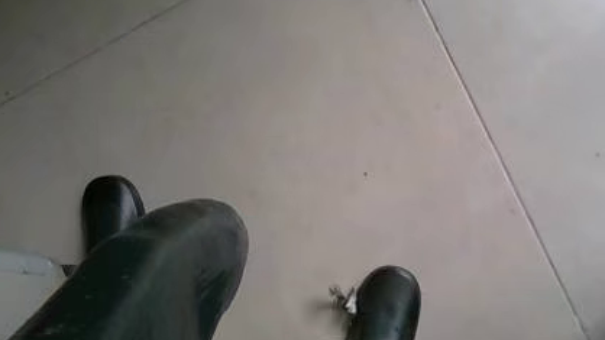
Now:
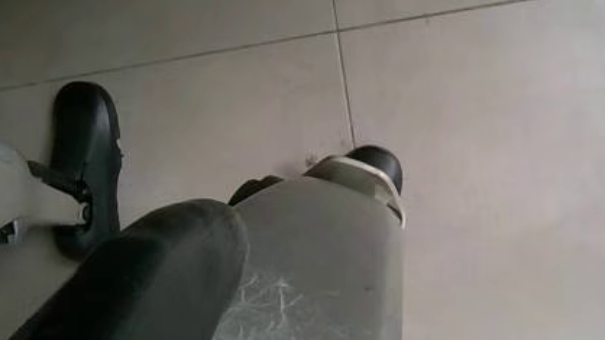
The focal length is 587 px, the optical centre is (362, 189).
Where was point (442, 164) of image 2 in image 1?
out of view
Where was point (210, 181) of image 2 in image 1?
[296, 76]
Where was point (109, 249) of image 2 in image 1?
on the gripper
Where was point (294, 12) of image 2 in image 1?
out of view
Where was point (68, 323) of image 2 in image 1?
on the gripper
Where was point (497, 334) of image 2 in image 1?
out of view
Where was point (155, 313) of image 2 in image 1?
on the gripper
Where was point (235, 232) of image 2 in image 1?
on the gripper
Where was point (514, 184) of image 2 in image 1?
out of view
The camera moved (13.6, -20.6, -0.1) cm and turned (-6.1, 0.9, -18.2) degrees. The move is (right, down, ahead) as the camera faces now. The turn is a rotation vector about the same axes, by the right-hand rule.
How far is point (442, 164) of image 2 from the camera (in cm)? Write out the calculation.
Match in image 1: out of view, so can't triangulate
Depth by eye ≈ 61.4 cm
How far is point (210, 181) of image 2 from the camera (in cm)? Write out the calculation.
Match in image 1: (296, 76)
Lens distortion: small
Corrected for the turn = (296, 76) rotated by (6.1, -0.9, 18.2) degrees = (335, -7)
Disparity in y = -7 - 181 = -188 px
Pixels from centre = -7 - 189 = -196 px
Depth = (focal length × move down - pixels from centre × move ahead) / disparity = (587 × (-20.6) - (-196) × (-0.1)) / (-188) = (-12092.2 - 19.6) / (-188) = -12111.8 / (-188) = 64.4 cm
